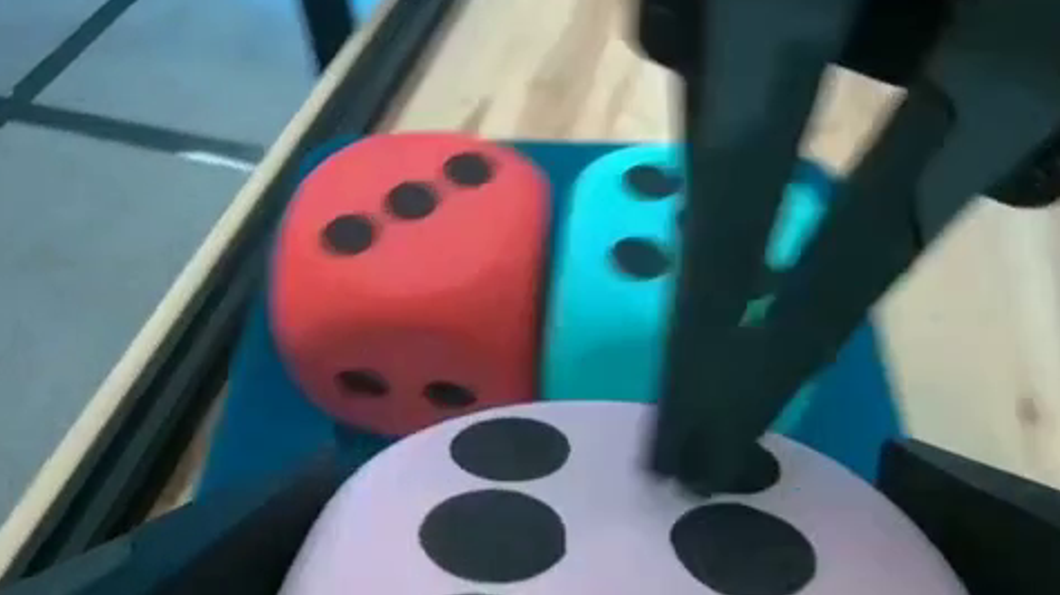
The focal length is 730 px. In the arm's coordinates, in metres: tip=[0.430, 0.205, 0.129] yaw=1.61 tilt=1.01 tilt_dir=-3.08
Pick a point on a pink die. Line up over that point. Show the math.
Pink die: pixel (618, 582)
Where the gripper would land: (621, 468)
Error right in the image ≈ -0.003 m
Error up in the image ≈ -0.026 m
Image right, in the arm's axes = (cos(yaw), sin(yaw)) = (cos(1.61), sin(1.61)) = (-0.039, 0.999)
Image up, in the arm's axes = (-sin(yaw), cos(yaw)) = (-0.999, -0.039)
Move = error right * image right + error up * image up = -0.003 * (-0.039, 0.999) + (-0.026) * (-0.999, -0.039) = (0.026, -0.002) m
Goal = tip + move = (0.430, 0.205) + (0.026, -0.002) = (0.456, 0.203) m
Distance to move = sqrt(0.026^2 + (-0.002)^2) = 0.026 m
Lined up already (within 0.02 m)? 0.026 >= 0.02, so no
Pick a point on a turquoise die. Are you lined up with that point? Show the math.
Turquoise die: pixel (622, 269)
Where the gripper would land: (621, 468)
Error right in the image ≈ 0.006 m
Error up in the image ≈ 0.088 m
Image right, in the arm's axes = (cos(yaw), sin(yaw)) = (cos(1.61), sin(1.61)) = (-0.039, 0.999)
Image up, in the arm's axes = (-sin(yaw), cos(yaw)) = (-0.999, -0.039)
Move = error right * image right + error up * image up = 0.006 * (-0.039, 0.999) + 0.088 * (-0.999, -0.039) = (-0.088, 0.003) m
Goal = tip + move = (0.430, 0.205) + (-0.088, 0.003) = (0.342, 0.208) m
Distance to move = sqrt((-0.088)^2 + 0.003^2) = 0.088 m
Lined up (within 0.02 m)? 0.088 >= 0.02, so no
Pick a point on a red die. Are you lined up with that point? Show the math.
Red die: pixel (405, 269)
Where the gripper would land: (621, 468)
Error right in the image ≈ -0.054 m
Error up in the image ≈ 0.087 m
Image right, in the arm's axes = (cos(yaw), sin(yaw)) = (cos(1.61), sin(1.61)) = (-0.039, 0.999)
Image up, in the arm's axes = (-sin(yaw), cos(yaw)) = (-0.999, -0.039)
Move = error right * image right + error up * image up = -0.054 * (-0.039, 0.999) + 0.087 * (-0.999, -0.039) = (-0.085, -0.057) m
Goal = tip + move = (0.430, 0.205) + (-0.085, -0.057) = (0.345, 0.148) m
Distance to move = sqrt((-0.085)^2 + (-0.057)^2) = 0.102 m
Lined up (within 0.02 m)? 0.102 >= 0.02, so no
